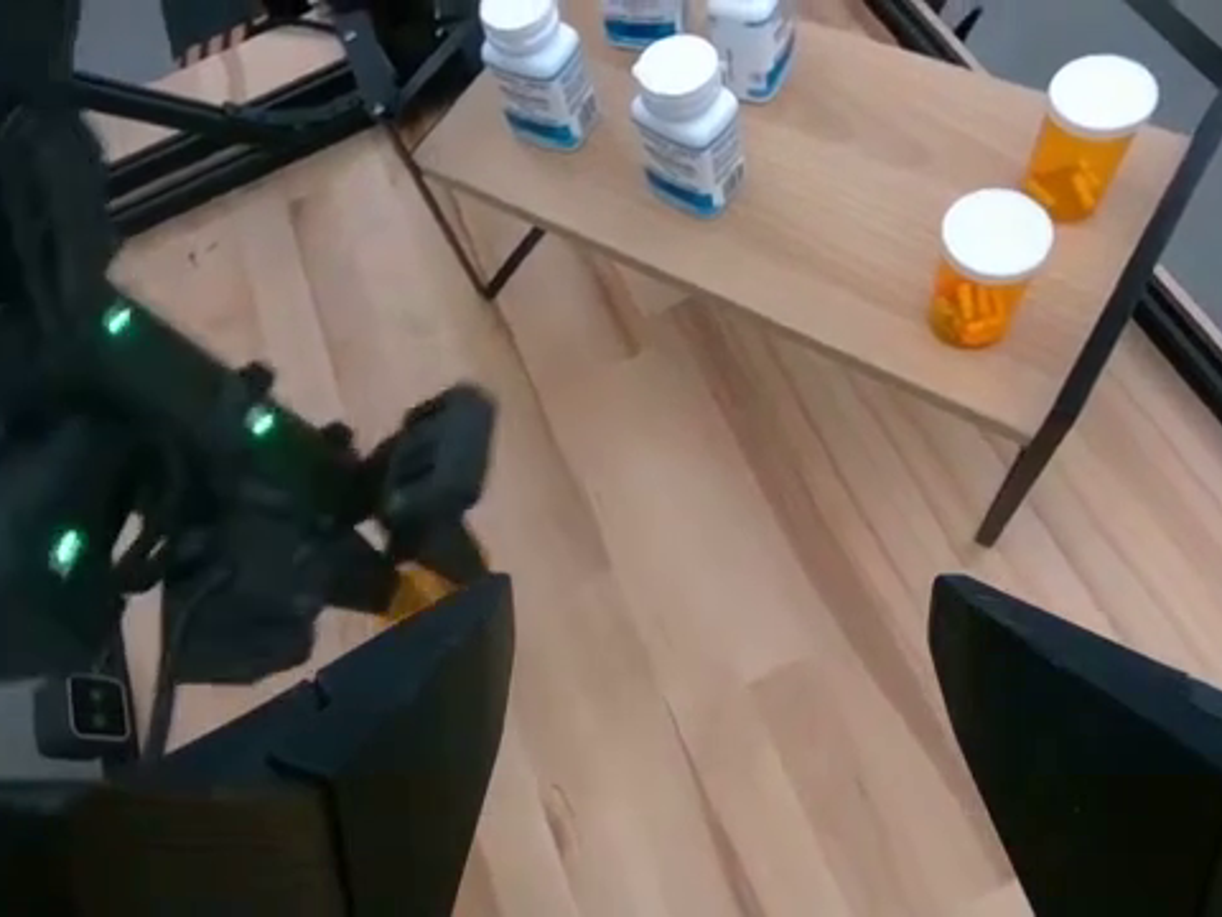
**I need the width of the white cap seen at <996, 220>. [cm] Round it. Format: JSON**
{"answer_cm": 4}

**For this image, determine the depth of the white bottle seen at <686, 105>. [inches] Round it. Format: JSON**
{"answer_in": 15}

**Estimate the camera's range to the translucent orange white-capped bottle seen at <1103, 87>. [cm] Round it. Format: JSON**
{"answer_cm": 36}

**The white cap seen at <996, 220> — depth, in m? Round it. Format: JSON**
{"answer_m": 0.35}

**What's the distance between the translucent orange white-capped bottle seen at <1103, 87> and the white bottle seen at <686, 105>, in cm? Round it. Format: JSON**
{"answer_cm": 19}

